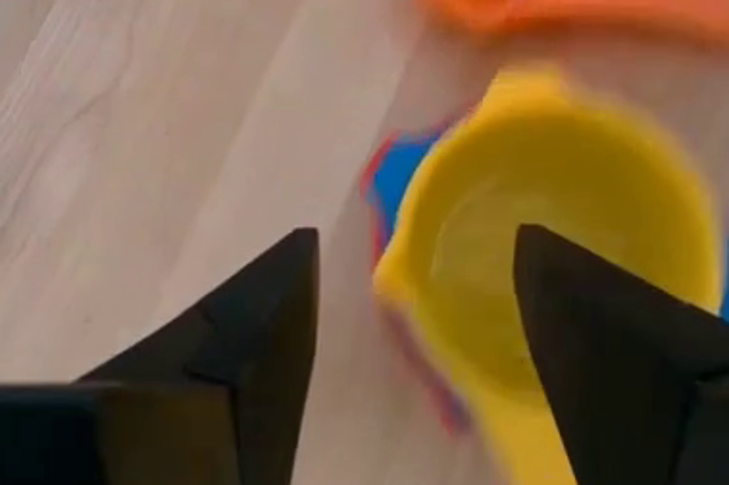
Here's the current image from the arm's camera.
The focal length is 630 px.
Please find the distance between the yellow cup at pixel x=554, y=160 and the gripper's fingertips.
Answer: It measures 7 cm.
